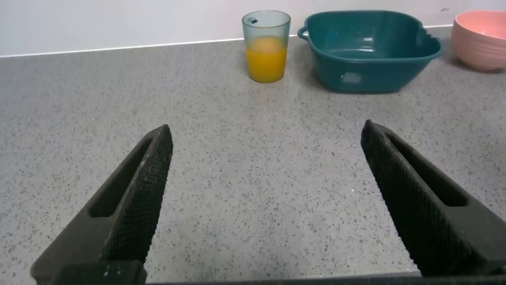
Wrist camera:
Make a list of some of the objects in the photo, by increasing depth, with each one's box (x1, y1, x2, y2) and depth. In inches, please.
- glass of orange juice: [242, 10, 291, 83], 16.3 in
- pink bowl: [451, 11, 506, 70], 17.1 in
- teal plastic basin: [298, 11, 442, 93], 21.1 in

